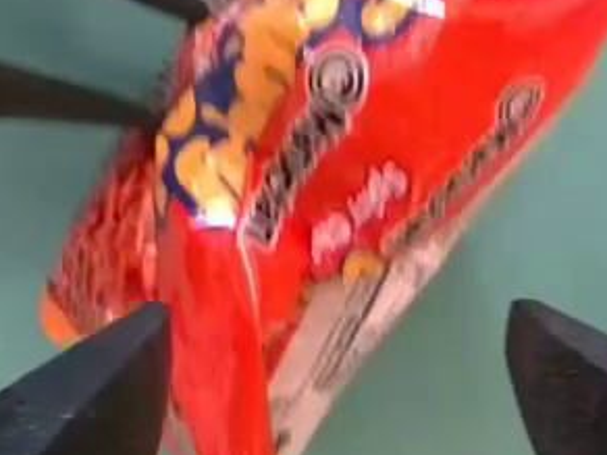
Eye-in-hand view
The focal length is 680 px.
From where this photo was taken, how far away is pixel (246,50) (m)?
0.124 m
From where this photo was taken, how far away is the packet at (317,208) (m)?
0.121 m
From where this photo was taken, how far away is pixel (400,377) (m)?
0.171 m
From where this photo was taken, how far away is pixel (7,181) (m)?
0.214 m
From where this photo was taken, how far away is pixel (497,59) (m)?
0.109 m
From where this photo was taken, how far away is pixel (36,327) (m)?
0.207 m
